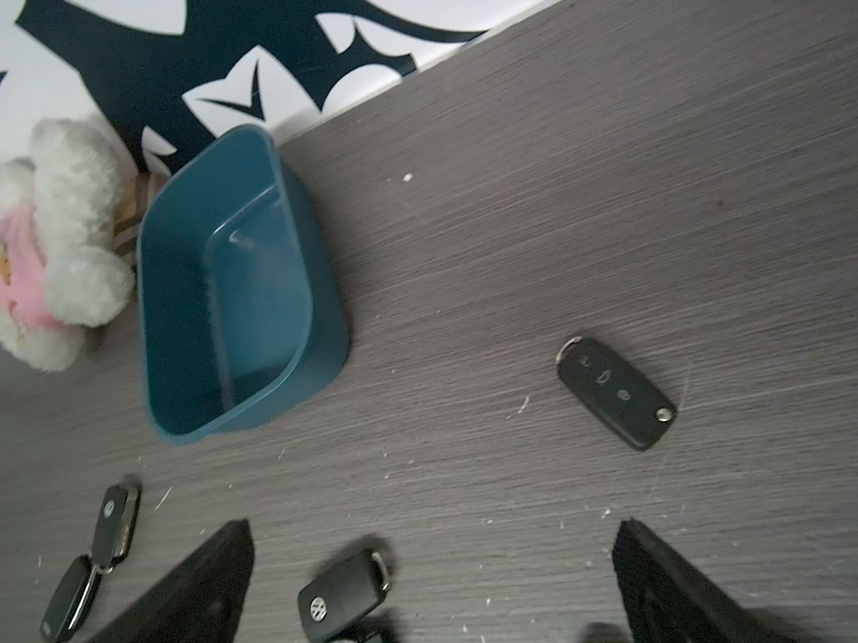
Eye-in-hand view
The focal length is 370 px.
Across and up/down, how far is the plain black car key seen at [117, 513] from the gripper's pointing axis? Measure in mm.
Left 320 millimeters / down 227 millimeters.
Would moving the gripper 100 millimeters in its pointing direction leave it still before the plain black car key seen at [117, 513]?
Yes.
